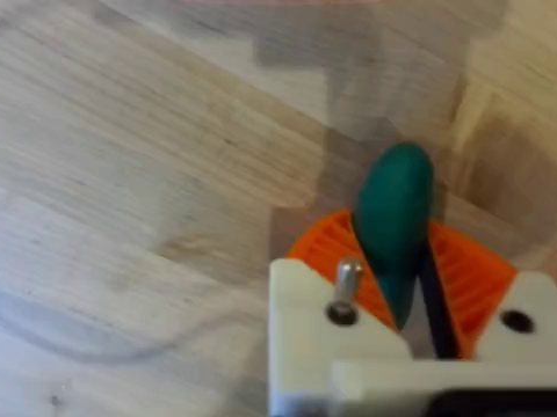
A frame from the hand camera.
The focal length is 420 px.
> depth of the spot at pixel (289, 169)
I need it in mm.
190 mm.
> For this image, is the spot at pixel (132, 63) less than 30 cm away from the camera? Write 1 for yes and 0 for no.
1
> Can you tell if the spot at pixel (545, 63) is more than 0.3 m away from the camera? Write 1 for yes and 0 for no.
0
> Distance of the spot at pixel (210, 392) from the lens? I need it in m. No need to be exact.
0.23 m.
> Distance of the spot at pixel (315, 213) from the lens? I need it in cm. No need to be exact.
20 cm.
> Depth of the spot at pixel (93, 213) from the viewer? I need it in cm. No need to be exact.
19 cm.
